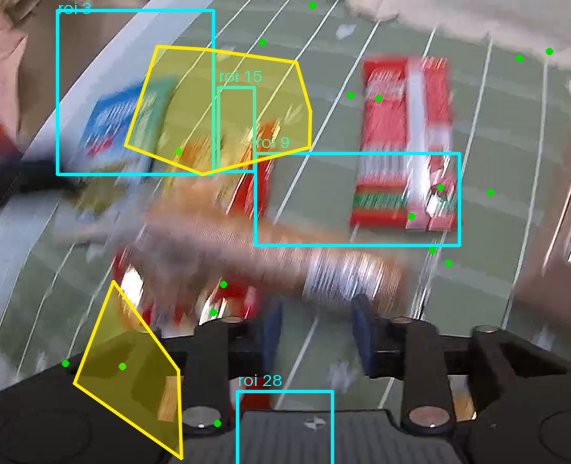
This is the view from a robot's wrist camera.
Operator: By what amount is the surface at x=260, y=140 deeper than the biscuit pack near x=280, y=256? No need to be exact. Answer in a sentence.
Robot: The surface at x=260, y=140 is more remote from the camera than the biscuit pack near x=280, y=256 by 6 cm.
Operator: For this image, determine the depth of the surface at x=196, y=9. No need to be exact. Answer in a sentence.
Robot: In camera coordinates, the surface at x=196, y=9 has a depth of 36 cm.
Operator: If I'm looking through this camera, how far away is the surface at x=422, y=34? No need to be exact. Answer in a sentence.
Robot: Along the camera's viewing axis, the surface at x=422, y=34 is 28 cm out.
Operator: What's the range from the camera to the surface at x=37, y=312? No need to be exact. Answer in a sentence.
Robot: In camera coordinates, the surface at x=37, y=312 has a depth of 25 cm.
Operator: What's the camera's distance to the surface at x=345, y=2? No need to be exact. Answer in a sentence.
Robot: The range from the camera to the surface at x=345, y=2 is 31 cm.
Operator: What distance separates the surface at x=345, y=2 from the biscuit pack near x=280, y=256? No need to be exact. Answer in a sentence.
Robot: distance from the surface at x=345, y=2 to the biscuit pack near x=280, y=256 is roughly 26 cm
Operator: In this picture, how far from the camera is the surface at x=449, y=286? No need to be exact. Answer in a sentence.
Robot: The z-distance from the camera to the surface at x=449, y=286 is 20 cm.
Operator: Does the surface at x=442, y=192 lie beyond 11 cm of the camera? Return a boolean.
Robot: true
